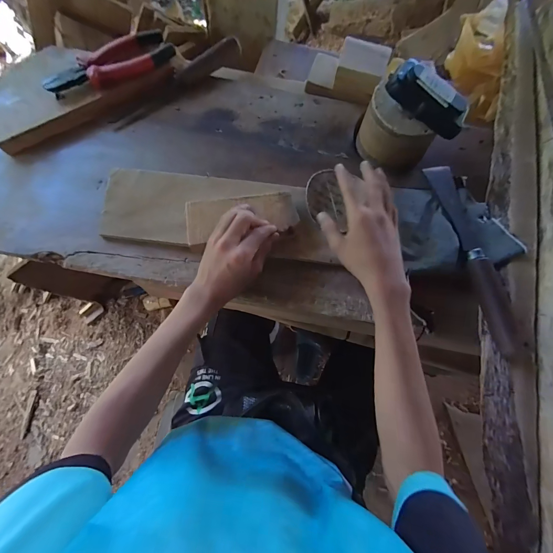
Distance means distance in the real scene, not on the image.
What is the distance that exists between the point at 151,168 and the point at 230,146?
0.119 m

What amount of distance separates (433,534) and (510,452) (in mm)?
162

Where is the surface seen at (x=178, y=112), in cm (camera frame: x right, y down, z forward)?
(-15.3, -25.8, 45.9)

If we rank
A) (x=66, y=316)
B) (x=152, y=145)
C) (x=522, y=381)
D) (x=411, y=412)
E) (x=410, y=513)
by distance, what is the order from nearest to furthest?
(x=410, y=513) < (x=411, y=412) < (x=522, y=381) < (x=152, y=145) < (x=66, y=316)

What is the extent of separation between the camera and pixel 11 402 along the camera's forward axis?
1.106 metres

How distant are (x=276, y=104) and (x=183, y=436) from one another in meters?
0.485

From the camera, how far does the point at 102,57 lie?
16.80 inches

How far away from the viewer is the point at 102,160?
42.3cm

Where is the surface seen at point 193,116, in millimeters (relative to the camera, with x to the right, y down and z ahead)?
(-130, -251, 458)

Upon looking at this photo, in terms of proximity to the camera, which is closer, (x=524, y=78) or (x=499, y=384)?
(x=499, y=384)

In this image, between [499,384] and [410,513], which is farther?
[499,384]

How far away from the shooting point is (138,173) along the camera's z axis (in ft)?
1.344

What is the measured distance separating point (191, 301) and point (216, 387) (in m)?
0.201

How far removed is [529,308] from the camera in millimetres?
360

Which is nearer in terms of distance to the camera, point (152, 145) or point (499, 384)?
point (499, 384)

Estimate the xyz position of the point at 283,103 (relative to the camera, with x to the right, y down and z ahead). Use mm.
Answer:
(11, -277, 468)

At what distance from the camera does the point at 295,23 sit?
1.917 m

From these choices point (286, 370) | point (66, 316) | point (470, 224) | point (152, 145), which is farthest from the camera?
point (66, 316)

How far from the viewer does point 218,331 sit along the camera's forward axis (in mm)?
502

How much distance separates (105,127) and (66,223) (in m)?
0.159

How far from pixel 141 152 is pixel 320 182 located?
26.9cm

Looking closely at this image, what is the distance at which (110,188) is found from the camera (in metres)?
0.396

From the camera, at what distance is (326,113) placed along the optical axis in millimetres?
467
